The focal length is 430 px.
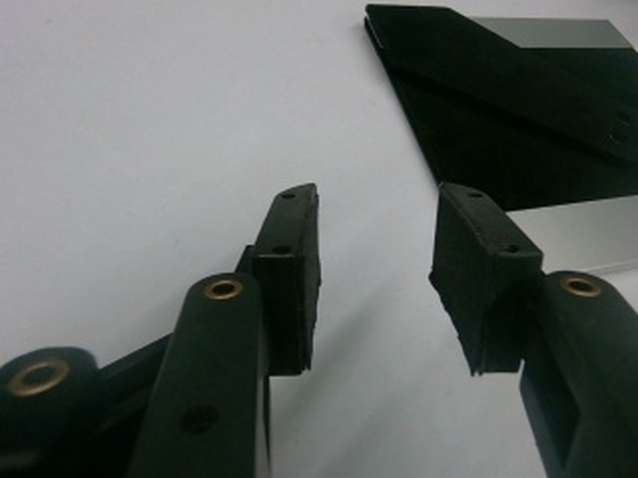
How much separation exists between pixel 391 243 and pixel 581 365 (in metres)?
0.10

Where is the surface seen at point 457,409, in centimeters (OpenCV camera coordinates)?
(4.1, 5.1, 12.5)

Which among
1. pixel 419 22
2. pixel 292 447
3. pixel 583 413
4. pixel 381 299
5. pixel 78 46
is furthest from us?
pixel 419 22

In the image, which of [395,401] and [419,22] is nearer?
[395,401]

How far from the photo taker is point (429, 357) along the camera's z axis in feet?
0.44

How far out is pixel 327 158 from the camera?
0.18 m

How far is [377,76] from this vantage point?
210mm

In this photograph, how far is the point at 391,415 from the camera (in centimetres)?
12.3

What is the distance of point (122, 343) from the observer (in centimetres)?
12.7

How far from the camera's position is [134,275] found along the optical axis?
140 millimetres

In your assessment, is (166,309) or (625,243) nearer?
(166,309)

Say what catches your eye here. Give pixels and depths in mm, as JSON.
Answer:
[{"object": "plate", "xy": [567, 128], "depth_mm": 197}]

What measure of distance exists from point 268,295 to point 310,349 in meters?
0.01

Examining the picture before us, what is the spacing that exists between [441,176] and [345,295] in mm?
68

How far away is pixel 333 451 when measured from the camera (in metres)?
0.12

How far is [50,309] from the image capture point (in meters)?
0.13

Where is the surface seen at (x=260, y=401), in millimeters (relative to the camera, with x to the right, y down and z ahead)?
(-8, 21, 57)

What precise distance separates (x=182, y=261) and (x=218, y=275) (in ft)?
0.23
